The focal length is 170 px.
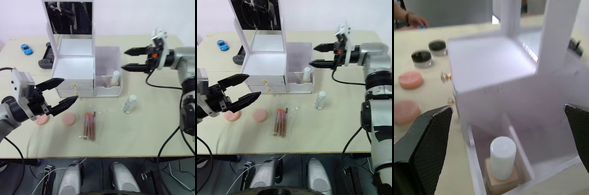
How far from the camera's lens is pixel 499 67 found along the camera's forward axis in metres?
0.241

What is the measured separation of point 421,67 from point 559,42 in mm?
391

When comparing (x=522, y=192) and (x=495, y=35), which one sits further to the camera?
(x=495, y=35)

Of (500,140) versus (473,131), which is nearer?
(500,140)

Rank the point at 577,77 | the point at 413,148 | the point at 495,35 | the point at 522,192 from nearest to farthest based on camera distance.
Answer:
the point at 413,148, the point at 522,192, the point at 577,77, the point at 495,35

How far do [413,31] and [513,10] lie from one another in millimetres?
532

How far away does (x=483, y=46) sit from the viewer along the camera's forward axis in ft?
0.964

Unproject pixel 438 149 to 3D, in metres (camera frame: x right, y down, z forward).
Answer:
(-0.024, 0.024, 0.077)

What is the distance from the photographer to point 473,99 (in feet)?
0.697

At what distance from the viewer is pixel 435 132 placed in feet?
0.246

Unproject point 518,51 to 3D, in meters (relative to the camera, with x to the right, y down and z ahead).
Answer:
(0.047, -0.079, 0.282)

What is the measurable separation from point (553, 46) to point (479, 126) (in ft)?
0.472

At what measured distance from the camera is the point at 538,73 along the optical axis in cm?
20.9

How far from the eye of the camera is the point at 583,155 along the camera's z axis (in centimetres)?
8.2

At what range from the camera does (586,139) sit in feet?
0.263

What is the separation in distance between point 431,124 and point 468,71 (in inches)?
6.76

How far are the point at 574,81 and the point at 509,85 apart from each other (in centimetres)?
9.9

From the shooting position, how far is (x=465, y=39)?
313 mm

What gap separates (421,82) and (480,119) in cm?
24.8

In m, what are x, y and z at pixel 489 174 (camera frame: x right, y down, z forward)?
(-0.002, 0.081, 0.178)

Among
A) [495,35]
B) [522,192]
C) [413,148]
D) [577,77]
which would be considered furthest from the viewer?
[495,35]

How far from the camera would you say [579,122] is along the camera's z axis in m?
0.087
